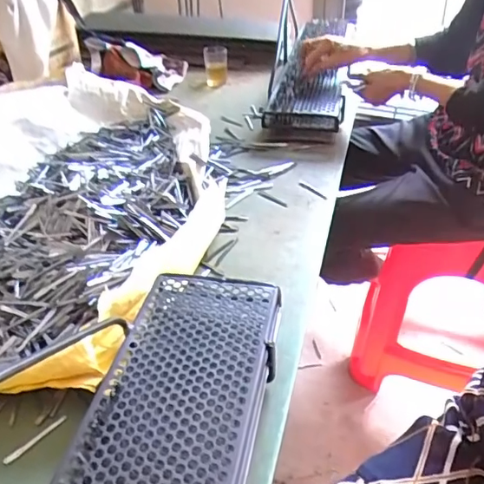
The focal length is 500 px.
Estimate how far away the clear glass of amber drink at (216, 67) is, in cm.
130.4
